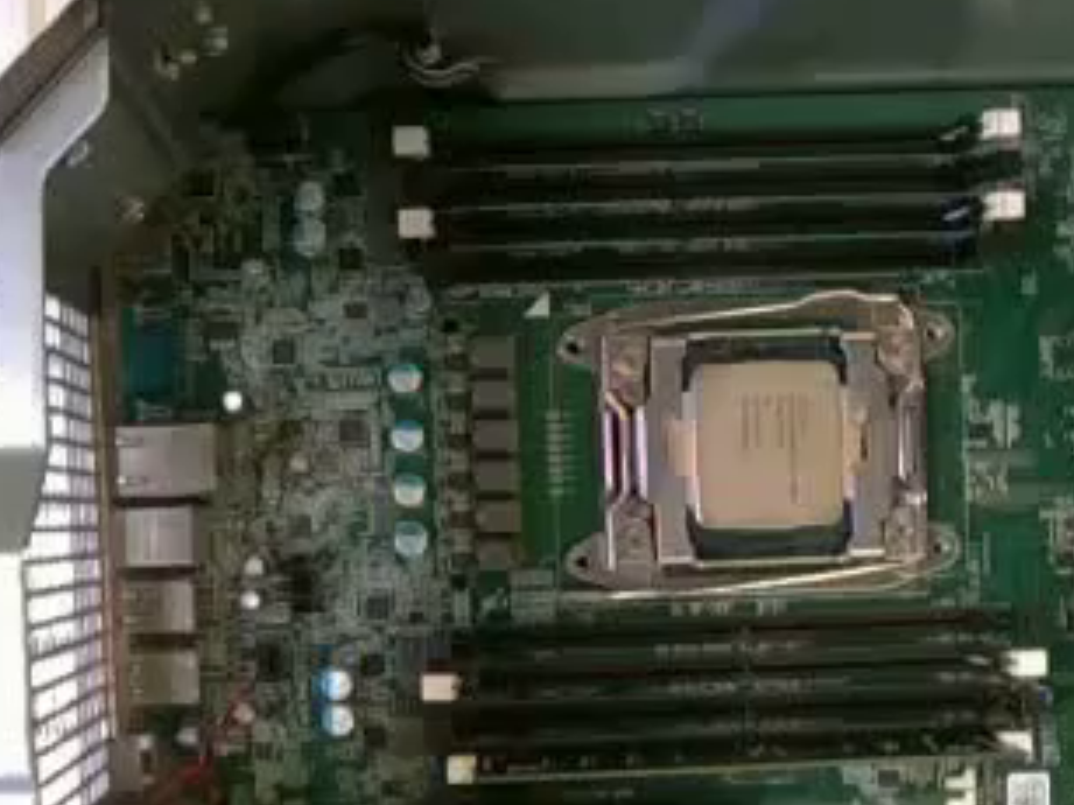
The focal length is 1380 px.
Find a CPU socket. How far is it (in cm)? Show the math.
Position in the image: (760, 425)
Edges: (602, 446), (920, 437)
Apparent size = √((920 - 602)² + (446 - 437)²) = 318 px
Actual size ≈ 8.2 cm
Depth = focal length × actual size / apparent size = 1380 × 8.2 / 318 = 35.6 cm
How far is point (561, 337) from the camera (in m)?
0.36
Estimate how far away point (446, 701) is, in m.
0.34
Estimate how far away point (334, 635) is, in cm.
35.9
